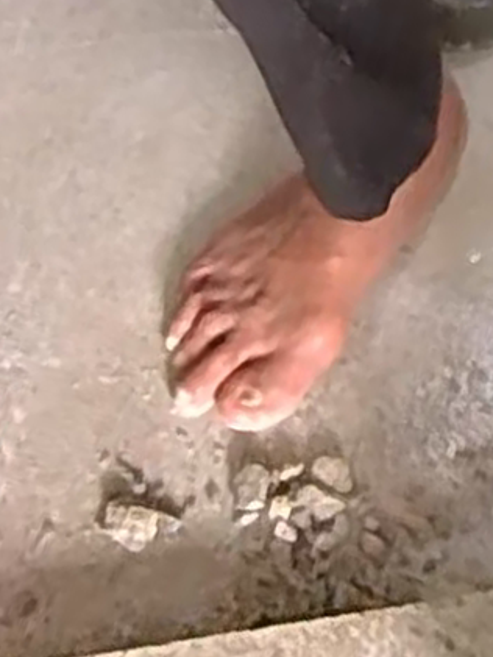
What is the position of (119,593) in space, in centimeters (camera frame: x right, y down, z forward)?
(-5.7, 12.0, 54.6)

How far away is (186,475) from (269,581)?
0.220 feet

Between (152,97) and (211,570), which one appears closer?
(211,570)

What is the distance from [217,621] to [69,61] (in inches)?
14.95

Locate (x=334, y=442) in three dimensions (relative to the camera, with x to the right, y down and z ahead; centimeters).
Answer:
(4.5, 5.7, 58.8)

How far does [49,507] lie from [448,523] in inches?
7.57

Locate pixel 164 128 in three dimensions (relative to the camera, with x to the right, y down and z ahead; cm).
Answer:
(-5.1, -12.5, 71.4)

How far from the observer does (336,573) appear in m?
0.54

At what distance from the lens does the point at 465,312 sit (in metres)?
0.63

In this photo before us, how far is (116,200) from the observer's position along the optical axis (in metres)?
0.68

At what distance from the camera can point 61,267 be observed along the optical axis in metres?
0.65

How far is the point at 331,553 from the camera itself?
1.795 ft

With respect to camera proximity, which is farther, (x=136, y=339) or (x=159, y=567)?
(x=136, y=339)

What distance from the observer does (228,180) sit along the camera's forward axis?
0.69 metres

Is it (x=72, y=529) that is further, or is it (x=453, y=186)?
(x=453, y=186)

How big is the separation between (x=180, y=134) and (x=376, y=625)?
13.10 inches

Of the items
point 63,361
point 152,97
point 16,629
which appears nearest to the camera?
point 16,629

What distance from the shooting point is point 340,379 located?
0.61m

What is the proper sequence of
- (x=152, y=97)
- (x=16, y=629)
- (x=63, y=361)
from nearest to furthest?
(x=16, y=629)
(x=63, y=361)
(x=152, y=97)

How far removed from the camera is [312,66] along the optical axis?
44.9cm

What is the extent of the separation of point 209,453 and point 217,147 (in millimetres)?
208

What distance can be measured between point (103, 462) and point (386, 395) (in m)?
0.15

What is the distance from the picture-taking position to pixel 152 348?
619mm
